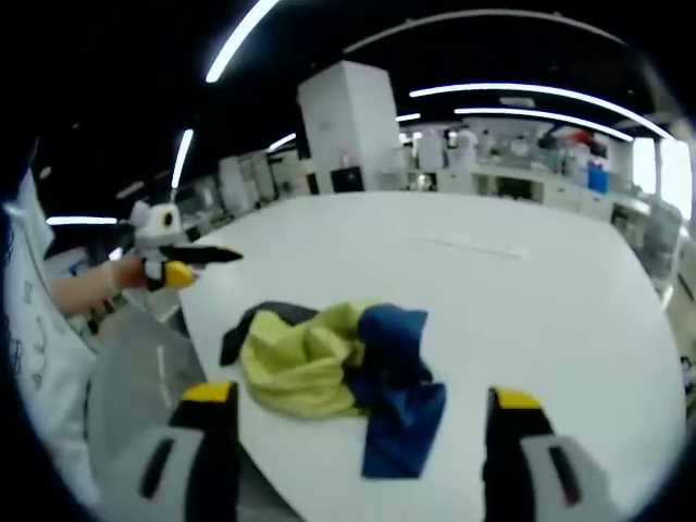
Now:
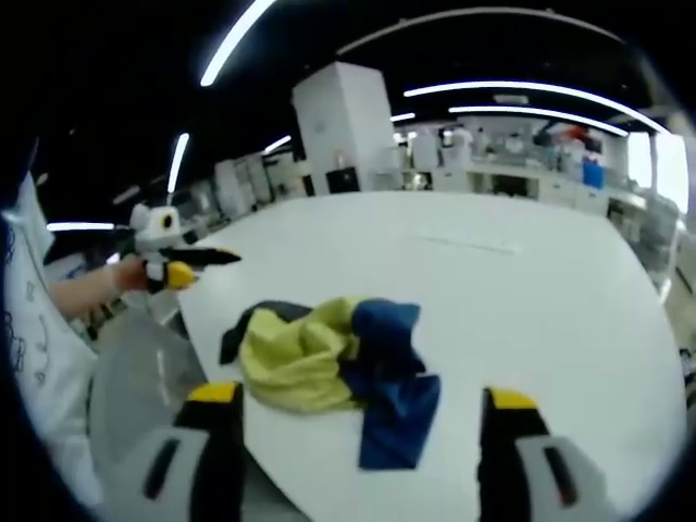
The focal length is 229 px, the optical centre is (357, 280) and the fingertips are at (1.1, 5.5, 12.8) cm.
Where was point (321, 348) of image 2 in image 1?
[325, 354]
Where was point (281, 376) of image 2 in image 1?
[283, 381]
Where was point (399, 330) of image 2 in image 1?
[406, 337]
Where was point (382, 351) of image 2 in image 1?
[388, 358]
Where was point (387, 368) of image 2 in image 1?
[393, 374]
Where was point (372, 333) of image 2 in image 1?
[378, 339]
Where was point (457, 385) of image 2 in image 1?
[463, 390]
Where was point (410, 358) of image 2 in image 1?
[417, 366]
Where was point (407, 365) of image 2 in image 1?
[413, 373]
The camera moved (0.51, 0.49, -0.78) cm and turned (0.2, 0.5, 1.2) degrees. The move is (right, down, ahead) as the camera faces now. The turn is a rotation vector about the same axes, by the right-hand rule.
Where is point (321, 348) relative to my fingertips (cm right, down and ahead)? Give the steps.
Match in image 1: (325, 354)
Lens distortion: small
Corrected for the turn = (325, 354) rotated by (-0.2, -0.5, -1.2) degrees = (324, 356)
Parallax in y = 356 - 348 = 8 px, too small to triangulate
Depth: about 24.4 cm
Right of the camera: about -4.0 cm
Down from the camera: about 7.6 cm
Offset = (right, down, depth) - fingertips = (-4.0, 7.6, 24.4) - (1.1, 5.5, 12.8) = (-5.1, 2.1, 11.6) cm
Would the fingertips close on that exact spot? no
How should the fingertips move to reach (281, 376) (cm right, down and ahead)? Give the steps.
Match in image 1: (283, 381)
Lens distortion: too large to triangulate
Depth: about 23.1 cm
Right of the camera: about -8.6 cm
Down from the camera: about 10.8 cm
Offset = (right, down, depth) - fingertips = (-8.6, 10.8, 23.1) - (1.1, 5.5, 12.8) = (-9.7, 5.3, 10.3) cm
Would the fingertips close on that exact spot? no
